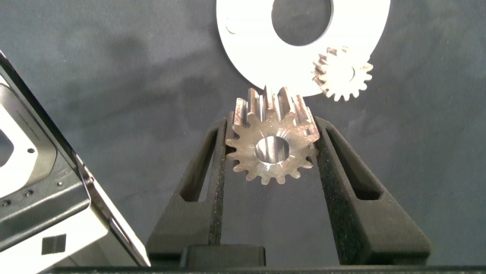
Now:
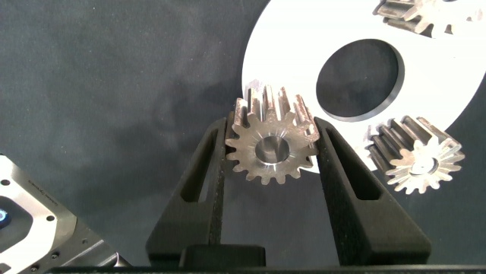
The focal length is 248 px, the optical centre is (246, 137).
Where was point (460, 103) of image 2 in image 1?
[374, 36]
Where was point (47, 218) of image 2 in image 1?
[28, 150]
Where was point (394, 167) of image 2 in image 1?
[324, 73]
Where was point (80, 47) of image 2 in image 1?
out of view
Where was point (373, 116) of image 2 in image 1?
[314, 42]
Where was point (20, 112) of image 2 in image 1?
[32, 17]
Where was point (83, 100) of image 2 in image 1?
[89, 12]
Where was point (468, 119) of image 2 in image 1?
[384, 57]
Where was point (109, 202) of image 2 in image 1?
[95, 117]
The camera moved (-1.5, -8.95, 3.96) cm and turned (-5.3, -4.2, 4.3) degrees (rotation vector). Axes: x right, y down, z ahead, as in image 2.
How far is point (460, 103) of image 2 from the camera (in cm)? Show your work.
In image 1: (374, 36)
Lens distortion: small
Without the rotation = (374, 36) rotated by (5.3, 4.2, -4.3) degrees = (395, -8)
Disparity in y = -8 - 103 = -111 px
Pixels from centre = -8 - 137 = -145 px
Depth = (focal length * move down - pixels from centre * move ahead) / disparity = (248 * (-8.95) - (-145) * 3.96) / (-111) = (-2219.6 - (-574.2)) / (-111) = -1645.4 / (-111) = 14.8 cm
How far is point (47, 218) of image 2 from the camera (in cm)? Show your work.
In image 1: (28, 150)
Lens distortion: small
Without the rotation = (28, 150) rotated by (5.3, 4.2, -4.3) degrees = (60, 142)
Disparity in y = 142 - 218 = -76 px
Pixels from centre = 142 - 137 = 5 px
Depth = (focal length * move down - pixels from centre * move ahead) / disparity = (248 * (-8.95) - 5 * 3.96) / (-76) = (-2219.6 - 19.8) / (-76) = -2239.4 / (-76) = 29.5 cm
